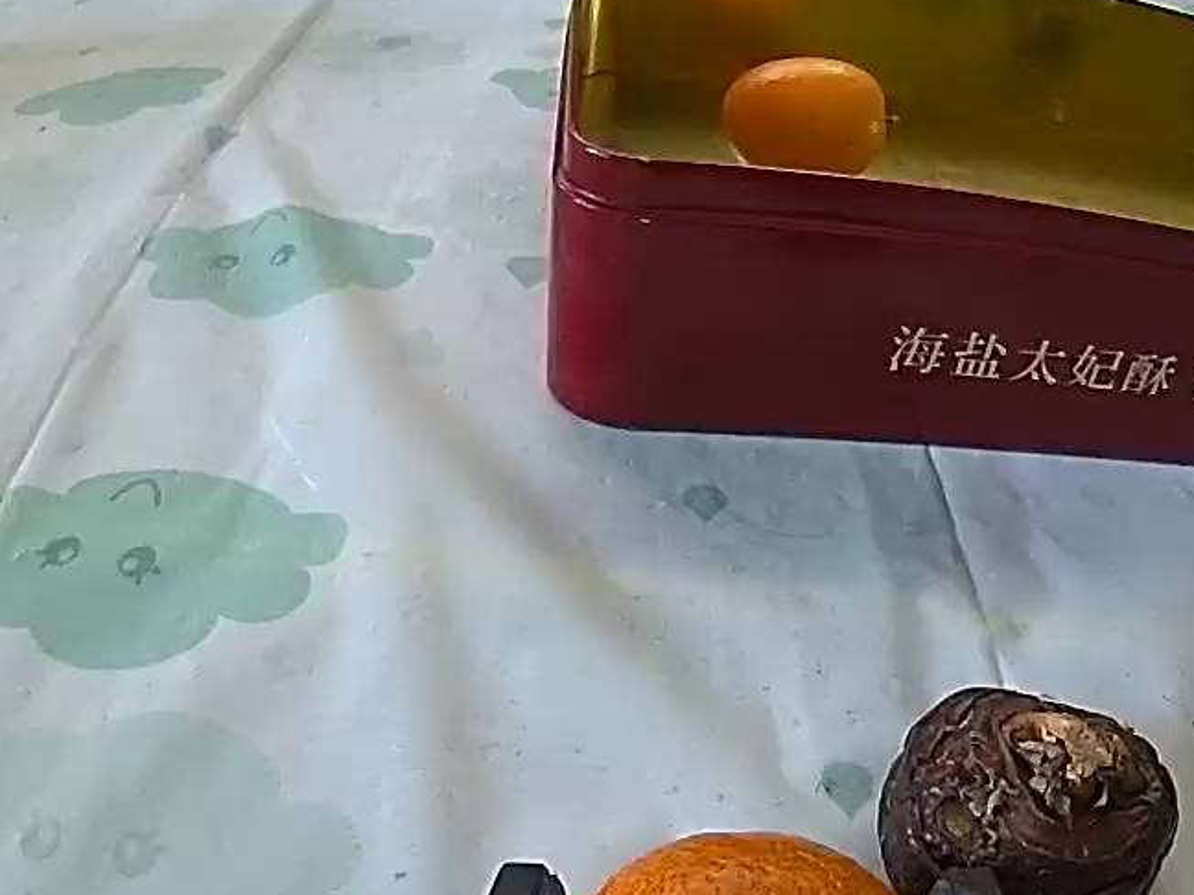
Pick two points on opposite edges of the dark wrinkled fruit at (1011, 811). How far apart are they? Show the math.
Actual span ≈ 3.5 cm
Edges: (893, 764), (1157, 870)
Span in the image = √((1157 − 893)² + (870 − 764)²) = 284 px
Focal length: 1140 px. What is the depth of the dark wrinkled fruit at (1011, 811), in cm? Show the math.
Distance from the camera = focal length × actual span ÷ span in the image = 1140 × 3.5 ÷ 284 = 14.0 cm
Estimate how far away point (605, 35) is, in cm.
30.4
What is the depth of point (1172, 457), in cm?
21.6
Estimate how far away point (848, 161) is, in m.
0.263
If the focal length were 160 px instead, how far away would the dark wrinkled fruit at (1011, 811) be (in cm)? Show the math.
Distance from the camera = focal length × actual span ÷ span in the image = 160 × 3.5 ÷ 284 = 2.0 cm
